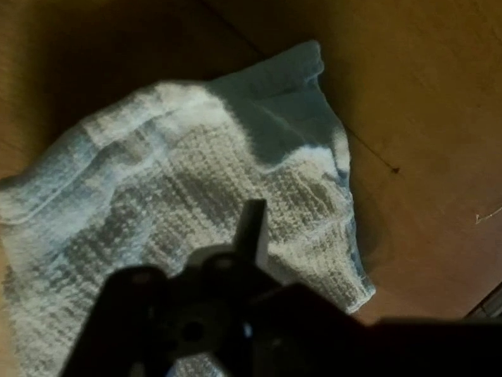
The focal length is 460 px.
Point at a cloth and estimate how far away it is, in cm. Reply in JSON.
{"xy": [130, 195], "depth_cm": 18.7}
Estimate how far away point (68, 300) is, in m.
0.183
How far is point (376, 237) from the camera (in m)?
0.321
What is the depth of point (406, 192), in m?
0.309
